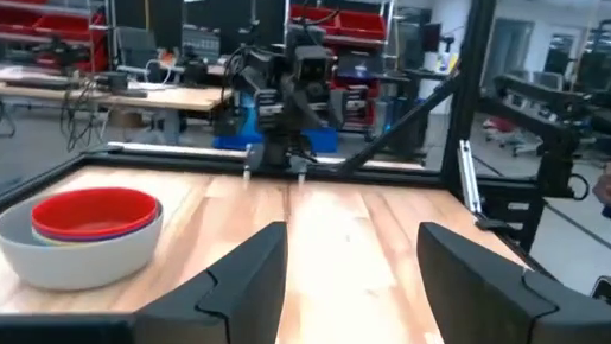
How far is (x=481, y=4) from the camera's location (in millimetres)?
689

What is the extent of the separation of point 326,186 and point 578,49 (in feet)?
16.408

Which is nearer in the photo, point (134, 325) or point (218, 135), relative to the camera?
point (134, 325)

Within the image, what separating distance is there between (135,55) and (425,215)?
11.461 feet

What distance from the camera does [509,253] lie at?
55.8 cm

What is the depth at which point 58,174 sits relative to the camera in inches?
27.31

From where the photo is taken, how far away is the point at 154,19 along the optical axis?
3.880m

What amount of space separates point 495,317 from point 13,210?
0.521 meters

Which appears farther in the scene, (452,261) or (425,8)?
(425,8)

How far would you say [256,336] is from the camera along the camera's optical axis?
0.248 ft

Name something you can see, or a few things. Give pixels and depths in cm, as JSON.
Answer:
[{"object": "nest", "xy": [87, 237], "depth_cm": 38.2}]

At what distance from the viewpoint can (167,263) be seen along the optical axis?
0.454 metres

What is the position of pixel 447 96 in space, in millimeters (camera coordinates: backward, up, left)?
(-763, 152, -287)

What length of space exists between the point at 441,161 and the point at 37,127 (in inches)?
164.17

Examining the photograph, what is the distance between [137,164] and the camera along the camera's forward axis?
2.571 feet

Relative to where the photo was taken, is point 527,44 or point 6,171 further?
point 527,44

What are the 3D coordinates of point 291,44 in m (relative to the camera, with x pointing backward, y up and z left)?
(-0.618, 0.204, 0.022)

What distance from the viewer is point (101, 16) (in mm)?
3668
